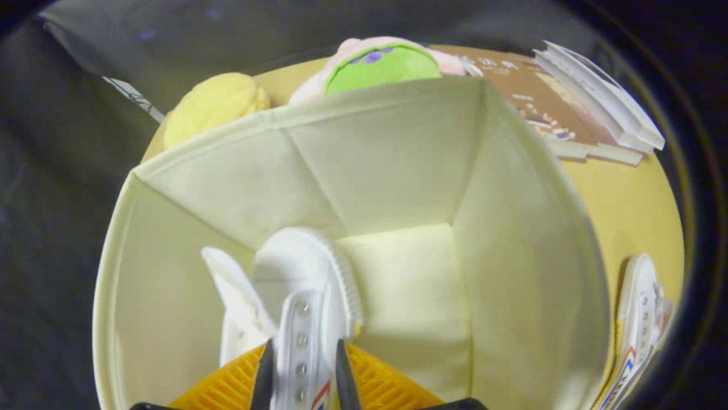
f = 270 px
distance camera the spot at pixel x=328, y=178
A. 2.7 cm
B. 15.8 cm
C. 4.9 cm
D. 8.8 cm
B.
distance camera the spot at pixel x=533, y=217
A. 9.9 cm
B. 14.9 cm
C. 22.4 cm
A.
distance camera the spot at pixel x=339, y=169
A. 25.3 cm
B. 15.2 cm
B.
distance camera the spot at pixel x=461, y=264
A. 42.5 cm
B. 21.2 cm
B.
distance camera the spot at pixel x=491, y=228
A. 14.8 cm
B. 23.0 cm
A.
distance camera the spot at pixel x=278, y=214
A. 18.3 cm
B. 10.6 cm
A.
